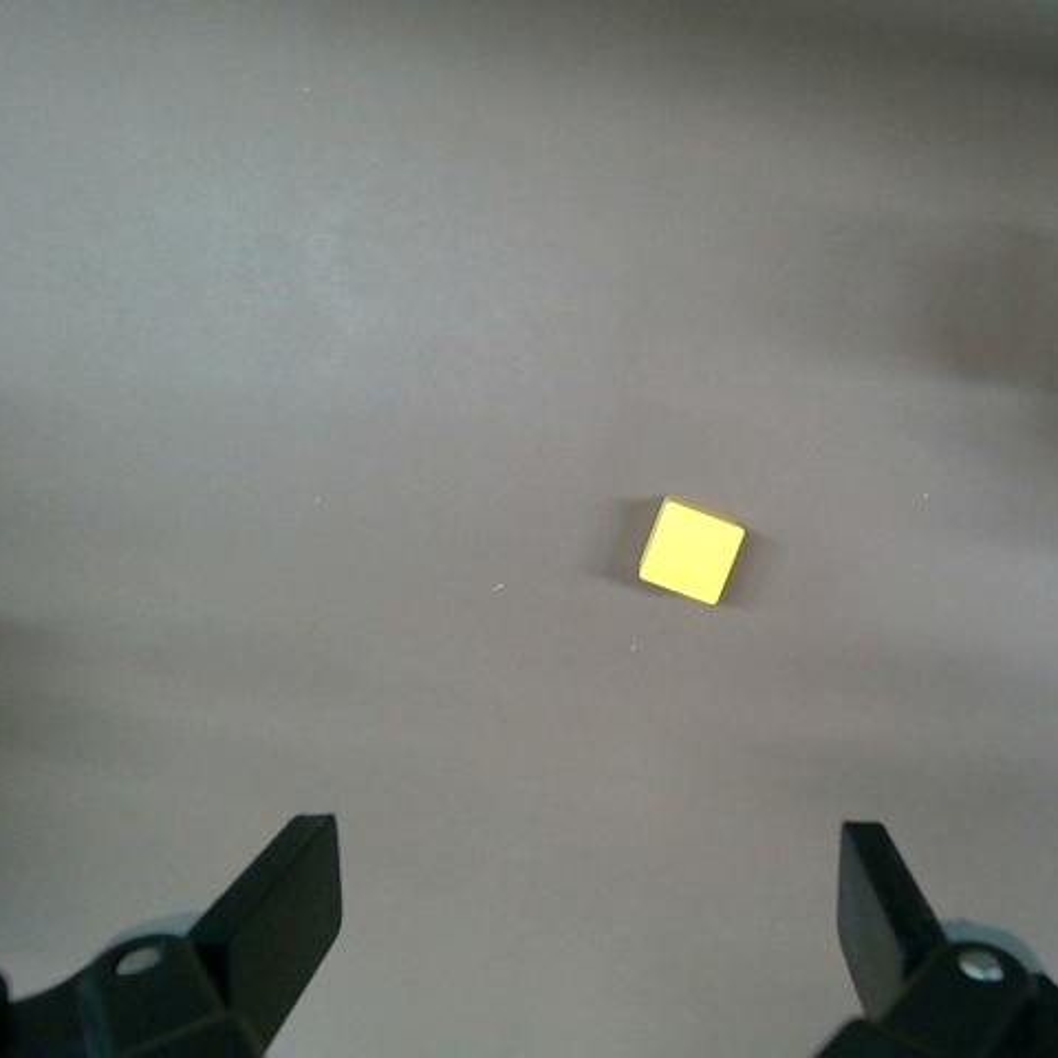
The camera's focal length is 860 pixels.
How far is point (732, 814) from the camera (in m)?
0.582
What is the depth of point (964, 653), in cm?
56.9
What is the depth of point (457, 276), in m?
0.537
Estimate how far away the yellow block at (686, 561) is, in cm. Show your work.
True size ≈ 5.3 cm
Endpoints: (675, 592), (706, 509)
Apparent size = √((706 − 675)² + (592 − 509)²) = 89 px
Distance from the camera = focal length × true size / apparent size = 860 × 5.3 / 89 = 51.2 cm
